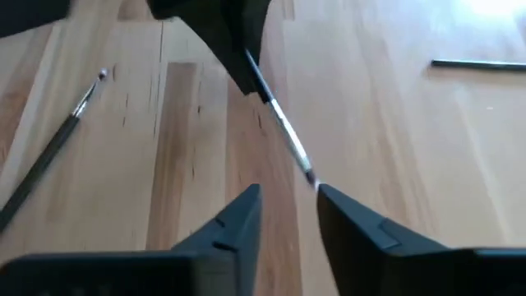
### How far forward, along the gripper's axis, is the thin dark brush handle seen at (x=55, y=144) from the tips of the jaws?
58 mm

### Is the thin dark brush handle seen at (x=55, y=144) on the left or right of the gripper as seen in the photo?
left

